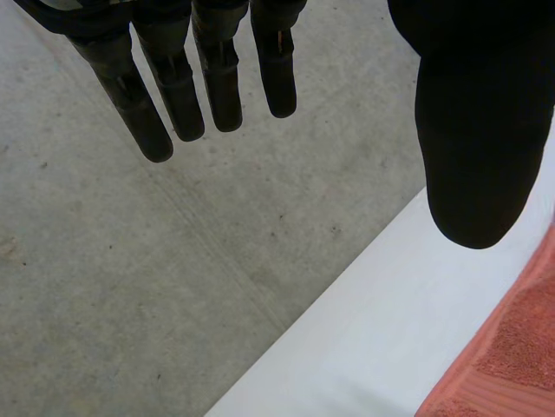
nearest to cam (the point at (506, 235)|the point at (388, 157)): point at (506, 235)
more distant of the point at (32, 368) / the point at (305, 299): point at (305, 299)
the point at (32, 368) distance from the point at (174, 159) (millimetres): 396
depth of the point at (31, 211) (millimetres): 539
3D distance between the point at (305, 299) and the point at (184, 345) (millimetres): 238
